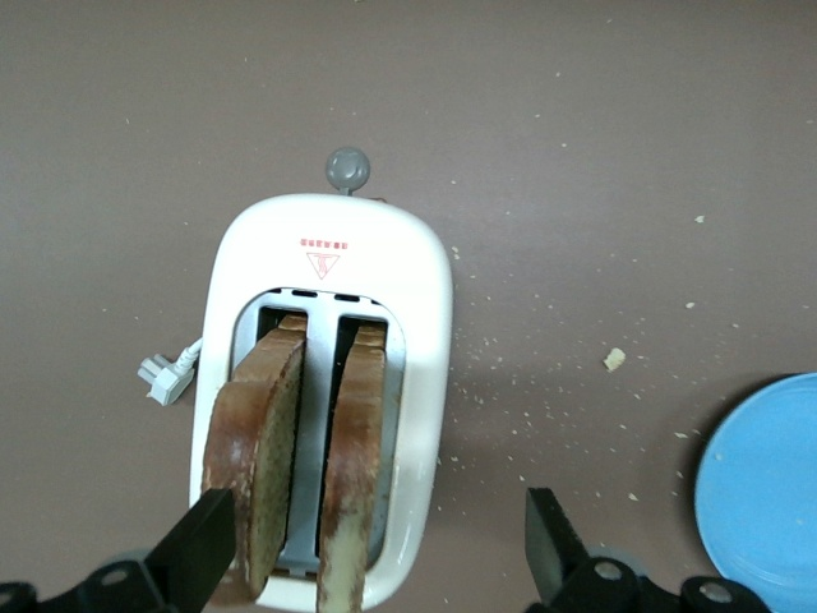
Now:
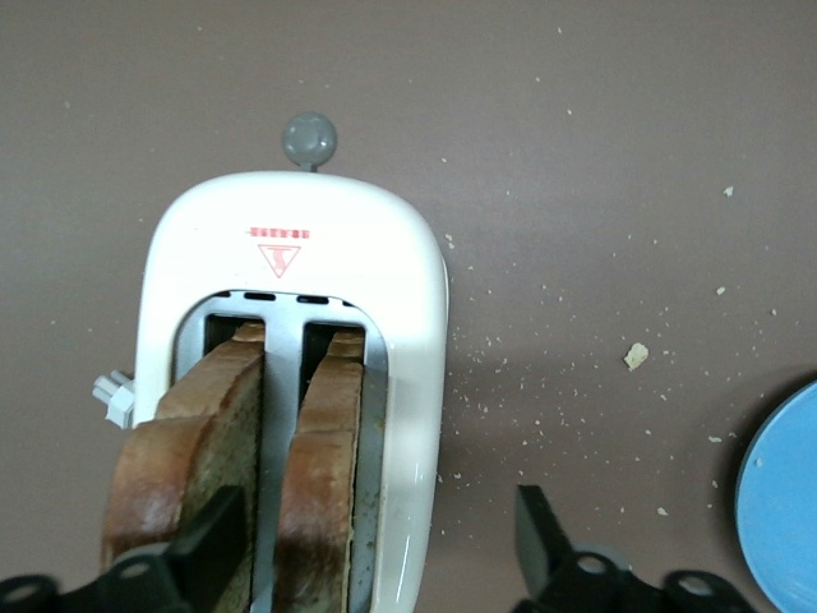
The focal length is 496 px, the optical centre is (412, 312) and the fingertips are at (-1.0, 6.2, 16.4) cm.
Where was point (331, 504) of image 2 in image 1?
[367, 446]
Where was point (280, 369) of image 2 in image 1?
[318, 352]
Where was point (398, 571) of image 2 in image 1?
[402, 539]
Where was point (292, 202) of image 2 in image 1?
[335, 220]
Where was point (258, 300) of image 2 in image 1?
[303, 297]
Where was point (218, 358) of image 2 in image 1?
[272, 341]
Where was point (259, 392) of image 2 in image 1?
[300, 370]
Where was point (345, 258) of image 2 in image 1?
[375, 266]
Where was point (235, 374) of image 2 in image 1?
[288, 353]
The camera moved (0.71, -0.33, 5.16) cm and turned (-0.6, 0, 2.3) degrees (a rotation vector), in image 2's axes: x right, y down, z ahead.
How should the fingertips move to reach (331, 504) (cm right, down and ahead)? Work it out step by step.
Same point in image 1: (367, 446)
Lens distortion: small
Without the rotation = (367, 446) rotated by (0.6, 0, -2.3) degrees = (372, 442)
Shift in y = 442 - 504 = -62 px
Pixels from centre = 442 - 312 = 130 px
Depth = (focal length * move down - pixels from centre * move ahead) / shift = (496 * (-0.33) - 130 * 5.16) / (-62) = (-163.68 - 670.8) / (-62) = -834.48 / (-62) = 13.5 cm
Right of the camera = (x - centre x) * depth / focal length = (331 - 412) * 13.5 / 496 = -2.2 cm
Down from the camera = (y - centre y) * depth / focal length = (504 - 312) * 13.5 / 496 = 5.2 cm
Offset = (right, down, depth) - fingertips = (-2.2, 5.2, 13.5) - (-1.0, 6.2, 16.4) = (-1.2, -1.0, -2.9) cm
Between the fingers? maybe
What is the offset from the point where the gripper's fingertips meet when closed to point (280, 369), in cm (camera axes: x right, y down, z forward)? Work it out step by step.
Same point in image 1: (318, 352)
Lens distortion: small
Without the rotation = (318, 352) rotated by (0.6, 0, -2.3) degrees = (320, 351)
Shift in x = 320 - 280 = 40 px
Pixels from centre = 320 - 412 = -92 px
Depth = (focal length * move right - pixels from centre * move ahead) / shift = (496 * 0.71 - (-92) * 5.16) / 40 = (352.16 - (-474.72)) / 40 = 826.88 / 40 = 20.7 cm
Right of the camera = (x - centre x) * depth / focal length = (280 - 412) * 20.7 / 496 = -5.5 cm
Down from the camera = (y - centre y) * depth / focal length = (369 - 312) * 20.7 / 496 = 2.4 cm
Offset = (right, down, depth) - fingertips = (-5.5, 2.4, 20.7) - (-1.0, 6.2, 16.4) = (-4.5, -3.8, 4.3) cm
Between the fingers? no
